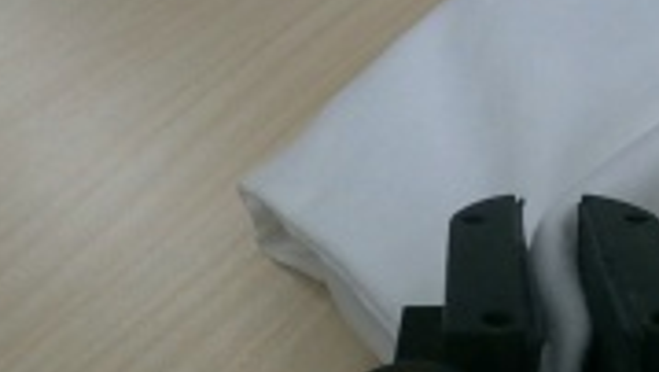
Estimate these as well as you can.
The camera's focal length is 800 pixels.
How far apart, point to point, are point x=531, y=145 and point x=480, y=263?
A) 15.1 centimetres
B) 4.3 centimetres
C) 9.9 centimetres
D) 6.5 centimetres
D
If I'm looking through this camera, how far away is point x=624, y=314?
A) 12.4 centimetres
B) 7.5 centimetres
B
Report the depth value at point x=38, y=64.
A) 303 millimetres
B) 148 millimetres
A
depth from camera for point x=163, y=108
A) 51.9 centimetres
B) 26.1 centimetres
B
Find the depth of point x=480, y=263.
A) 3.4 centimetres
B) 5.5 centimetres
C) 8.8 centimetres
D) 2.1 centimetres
C
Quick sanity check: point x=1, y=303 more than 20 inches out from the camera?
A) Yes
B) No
B
